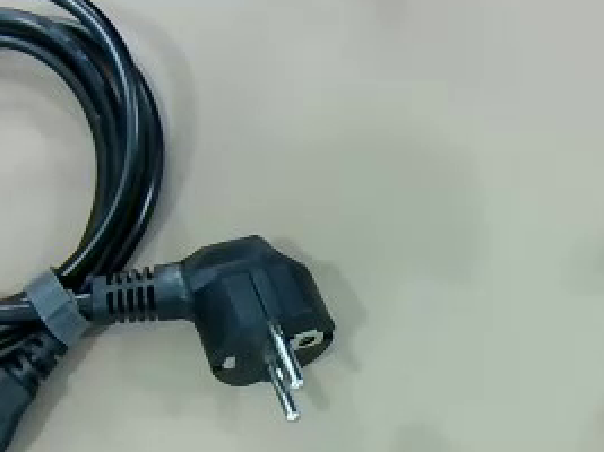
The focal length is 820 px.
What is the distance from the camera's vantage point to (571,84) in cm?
27.4

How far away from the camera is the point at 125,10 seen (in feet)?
0.923

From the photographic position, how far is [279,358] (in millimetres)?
221

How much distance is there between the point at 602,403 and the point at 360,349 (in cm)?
8.0

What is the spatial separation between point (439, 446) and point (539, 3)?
0.161 metres

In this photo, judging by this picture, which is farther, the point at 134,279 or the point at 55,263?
the point at 55,263

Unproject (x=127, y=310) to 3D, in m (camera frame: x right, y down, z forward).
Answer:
(-0.051, 0.023, 0.235)

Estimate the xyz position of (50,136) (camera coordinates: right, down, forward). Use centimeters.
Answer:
(-8.5, -3.2, 26.9)

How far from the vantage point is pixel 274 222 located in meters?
0.261

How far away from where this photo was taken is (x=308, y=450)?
0.794 feet

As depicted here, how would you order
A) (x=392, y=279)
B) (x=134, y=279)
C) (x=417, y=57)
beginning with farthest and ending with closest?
(x=417, y=57) > (x=392, y=279) > (x=134, y=279)

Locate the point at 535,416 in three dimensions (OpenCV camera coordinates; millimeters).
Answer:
(73, 60, 244)

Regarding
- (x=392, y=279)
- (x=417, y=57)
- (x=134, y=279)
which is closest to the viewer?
(x=134, y=279)

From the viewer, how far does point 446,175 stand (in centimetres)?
26.5

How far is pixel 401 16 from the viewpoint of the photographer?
11.03 inches

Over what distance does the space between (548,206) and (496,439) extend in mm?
79

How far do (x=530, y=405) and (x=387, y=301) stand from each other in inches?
2.20

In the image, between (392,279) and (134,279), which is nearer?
(134,279)

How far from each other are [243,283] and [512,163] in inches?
3.99

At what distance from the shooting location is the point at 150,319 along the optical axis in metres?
0.253

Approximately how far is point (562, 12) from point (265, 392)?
0.170m

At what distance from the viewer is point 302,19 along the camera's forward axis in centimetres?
28.0

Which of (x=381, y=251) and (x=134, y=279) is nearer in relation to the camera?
(x=134, y=279)
